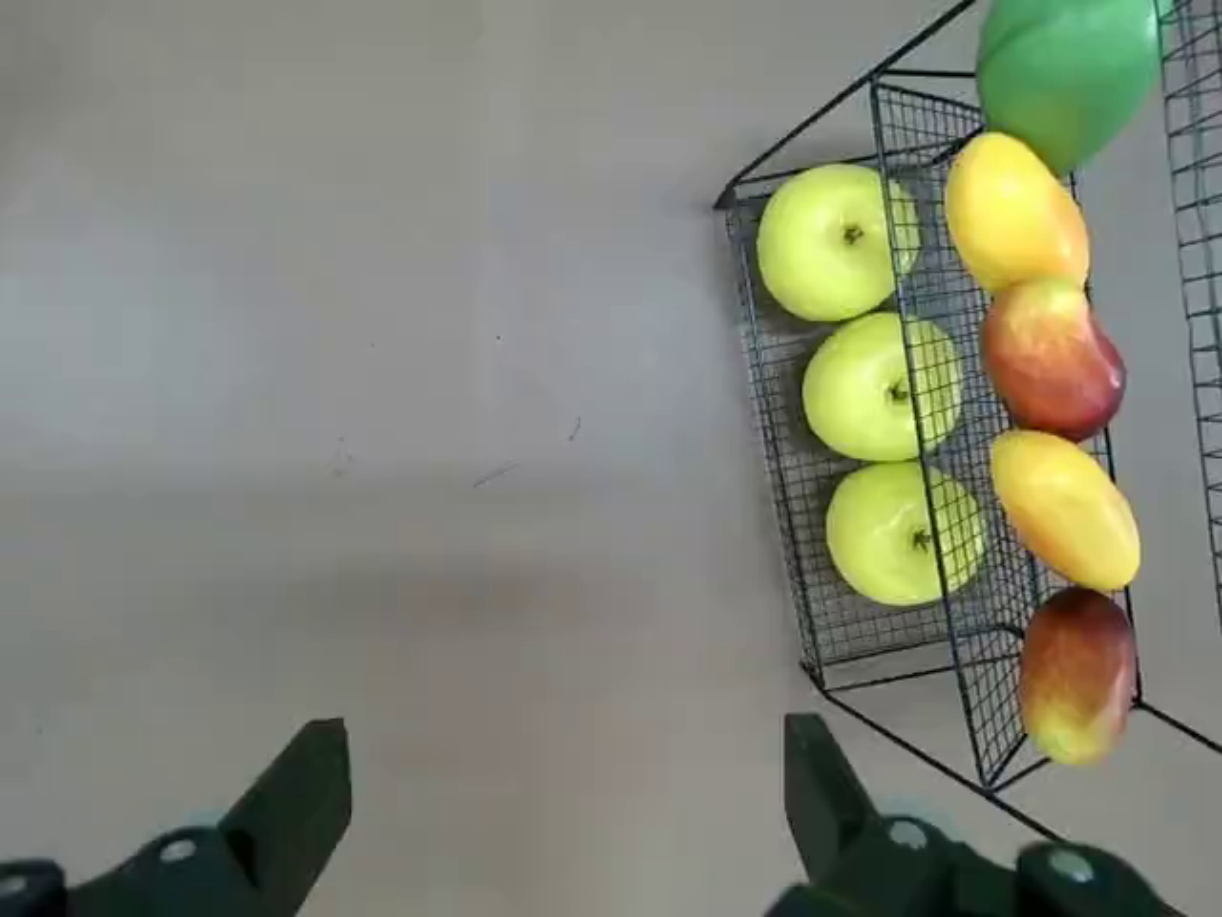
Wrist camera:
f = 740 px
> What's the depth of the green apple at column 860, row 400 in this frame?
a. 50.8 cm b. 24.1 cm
a. 50.8 cm
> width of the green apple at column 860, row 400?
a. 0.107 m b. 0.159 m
a. 0.107 m
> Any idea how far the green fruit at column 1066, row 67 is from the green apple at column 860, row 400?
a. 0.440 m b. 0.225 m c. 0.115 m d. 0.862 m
b. 0.225 m
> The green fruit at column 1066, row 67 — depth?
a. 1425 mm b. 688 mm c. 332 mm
c. 332 mm
